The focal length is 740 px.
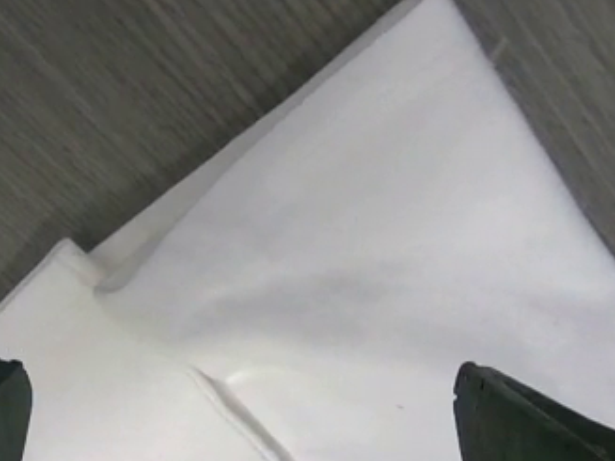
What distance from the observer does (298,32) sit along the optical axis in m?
0.22

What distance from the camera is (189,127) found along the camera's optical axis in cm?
22.0

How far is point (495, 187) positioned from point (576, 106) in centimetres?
3.7

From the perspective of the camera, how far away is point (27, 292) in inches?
8.48

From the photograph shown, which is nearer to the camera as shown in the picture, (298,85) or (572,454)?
(572,454)

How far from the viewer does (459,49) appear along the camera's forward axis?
22.4 cm

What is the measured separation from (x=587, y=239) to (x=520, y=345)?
42mm

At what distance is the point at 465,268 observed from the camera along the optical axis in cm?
25.1

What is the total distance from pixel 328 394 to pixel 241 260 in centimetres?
5.7

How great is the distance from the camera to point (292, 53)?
22.2 cm

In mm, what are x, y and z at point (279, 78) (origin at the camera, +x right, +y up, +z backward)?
(-9, 45, -223)

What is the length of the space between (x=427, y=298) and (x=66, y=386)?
12.2cm

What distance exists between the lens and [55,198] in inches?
8.47

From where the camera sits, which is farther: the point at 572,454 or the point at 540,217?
the point at 540,217

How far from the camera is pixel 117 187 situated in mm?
219

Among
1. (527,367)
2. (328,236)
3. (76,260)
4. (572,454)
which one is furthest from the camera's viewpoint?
(527,367)

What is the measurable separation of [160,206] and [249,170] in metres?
0.03

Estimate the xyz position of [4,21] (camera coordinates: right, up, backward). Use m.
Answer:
(-0.083, 0.057, -0.202)

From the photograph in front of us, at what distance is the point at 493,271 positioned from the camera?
253 millimetres

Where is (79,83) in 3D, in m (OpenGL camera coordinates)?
(-0.065, 0.042, -0.210)

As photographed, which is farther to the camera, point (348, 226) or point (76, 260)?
point (348, 226)

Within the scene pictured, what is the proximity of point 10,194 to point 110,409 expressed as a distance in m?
0.07

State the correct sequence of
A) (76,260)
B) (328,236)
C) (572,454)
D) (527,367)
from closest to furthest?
(572,454), (76,260), (328,236), (527,367)
